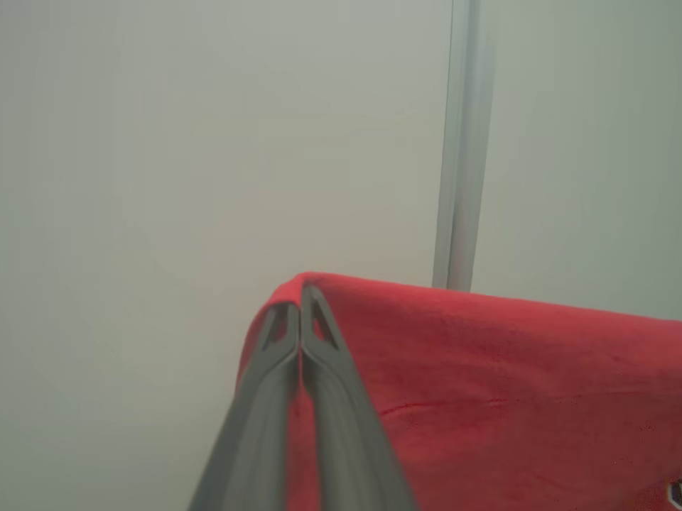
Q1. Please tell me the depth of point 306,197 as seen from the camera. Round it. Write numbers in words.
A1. Thirty-nine centimetres

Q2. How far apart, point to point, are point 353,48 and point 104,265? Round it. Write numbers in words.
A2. Thirty-five centimetres

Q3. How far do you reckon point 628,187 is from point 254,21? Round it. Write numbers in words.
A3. Sixty centimetres

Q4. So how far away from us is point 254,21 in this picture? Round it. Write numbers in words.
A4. Thirty-three centimetres

